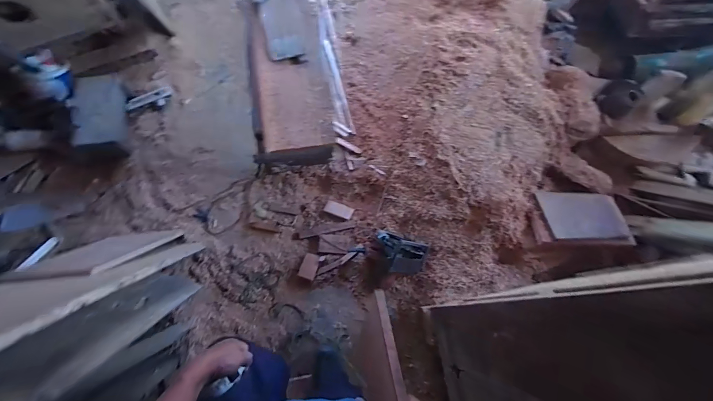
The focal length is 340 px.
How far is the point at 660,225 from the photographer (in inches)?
61.80

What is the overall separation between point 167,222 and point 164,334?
53.0cm

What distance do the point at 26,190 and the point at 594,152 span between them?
3121 millimetres

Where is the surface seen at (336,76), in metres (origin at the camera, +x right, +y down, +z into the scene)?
(-0.106, -0.667, 1.813)

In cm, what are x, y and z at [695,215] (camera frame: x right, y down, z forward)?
(145.8, 6.6, 145.0)

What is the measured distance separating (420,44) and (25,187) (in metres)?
2.165

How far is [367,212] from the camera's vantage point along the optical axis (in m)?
1.597

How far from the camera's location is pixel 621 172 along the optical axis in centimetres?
187.9

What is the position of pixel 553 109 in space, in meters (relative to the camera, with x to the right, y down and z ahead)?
(0.922, -0.428, 1.581)

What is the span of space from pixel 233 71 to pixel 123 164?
749 millimetres

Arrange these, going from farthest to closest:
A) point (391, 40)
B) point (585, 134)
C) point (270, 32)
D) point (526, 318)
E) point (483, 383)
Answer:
point (391, 40), point (585, 134), point (270, 32), point (483, 383), point (526, 318)

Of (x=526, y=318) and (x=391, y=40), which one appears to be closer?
(x=526, y=318)

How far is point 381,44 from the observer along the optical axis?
6.085ft

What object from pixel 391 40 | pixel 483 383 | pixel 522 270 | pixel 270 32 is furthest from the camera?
pixel 391 40

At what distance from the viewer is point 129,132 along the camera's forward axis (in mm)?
1742

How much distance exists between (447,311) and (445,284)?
225mm

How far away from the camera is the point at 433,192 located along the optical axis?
4.895ft

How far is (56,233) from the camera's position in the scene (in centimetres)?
164.6

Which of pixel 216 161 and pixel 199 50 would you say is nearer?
pixel 216 161

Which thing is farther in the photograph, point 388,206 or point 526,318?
point 388,206

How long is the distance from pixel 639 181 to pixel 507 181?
91.9 centimetres

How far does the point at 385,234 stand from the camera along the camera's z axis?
135.6 cm

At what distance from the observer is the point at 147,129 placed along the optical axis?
177.1 centimetres
